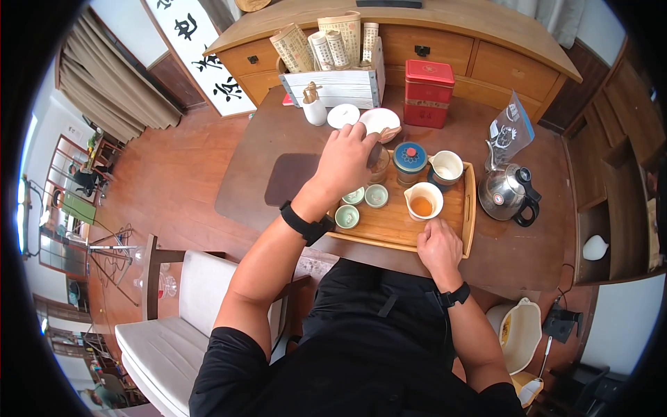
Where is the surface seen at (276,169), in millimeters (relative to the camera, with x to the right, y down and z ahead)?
(-217, -111, 628)

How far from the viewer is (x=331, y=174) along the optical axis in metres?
0.348

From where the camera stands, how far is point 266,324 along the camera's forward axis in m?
0.285

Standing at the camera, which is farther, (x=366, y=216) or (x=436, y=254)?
(x=366, y=216)

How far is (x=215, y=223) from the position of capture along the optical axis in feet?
4.279

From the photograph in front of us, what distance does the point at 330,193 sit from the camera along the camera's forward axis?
0.338 meters

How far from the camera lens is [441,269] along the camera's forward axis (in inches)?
15.64

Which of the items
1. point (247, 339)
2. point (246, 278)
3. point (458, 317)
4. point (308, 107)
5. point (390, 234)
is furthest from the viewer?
point (308, 107)

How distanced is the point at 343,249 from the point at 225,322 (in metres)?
0.354

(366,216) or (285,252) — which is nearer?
(285,252)

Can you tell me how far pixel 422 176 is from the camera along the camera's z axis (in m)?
0.513

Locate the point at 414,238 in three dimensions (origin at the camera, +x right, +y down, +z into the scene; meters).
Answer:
(0.158, 0.076, 0.487)

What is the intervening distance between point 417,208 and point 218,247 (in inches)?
52.17

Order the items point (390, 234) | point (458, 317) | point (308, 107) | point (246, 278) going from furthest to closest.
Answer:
point (308, 107) > point (390, 234) > point (458, 317) > point (246, 278)

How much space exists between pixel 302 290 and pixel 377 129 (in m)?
0.839

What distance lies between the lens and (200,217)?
1.359 m

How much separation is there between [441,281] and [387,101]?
53.8 centimetres

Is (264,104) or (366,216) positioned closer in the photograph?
(366,216)

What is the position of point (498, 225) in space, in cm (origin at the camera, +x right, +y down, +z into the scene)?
(39.2, 5.1, 45.3)

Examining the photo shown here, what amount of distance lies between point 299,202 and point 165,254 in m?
1.121

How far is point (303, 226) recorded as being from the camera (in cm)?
32.6

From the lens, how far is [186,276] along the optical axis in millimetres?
818

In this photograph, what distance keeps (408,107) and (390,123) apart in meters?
0.068
